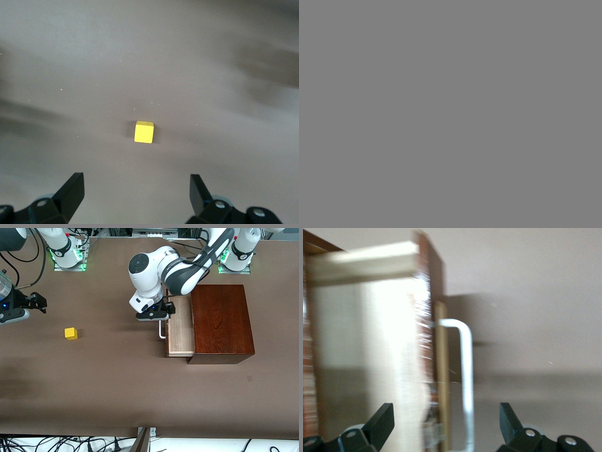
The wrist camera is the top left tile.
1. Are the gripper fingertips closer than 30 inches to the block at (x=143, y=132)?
Yes.
